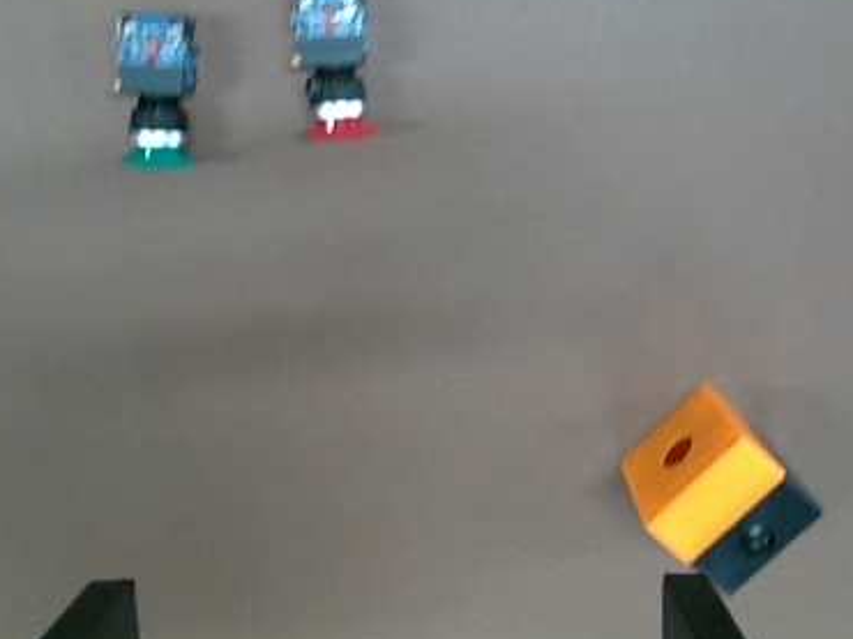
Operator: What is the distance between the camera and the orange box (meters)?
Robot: 0.470
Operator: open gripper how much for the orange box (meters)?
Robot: 0.075
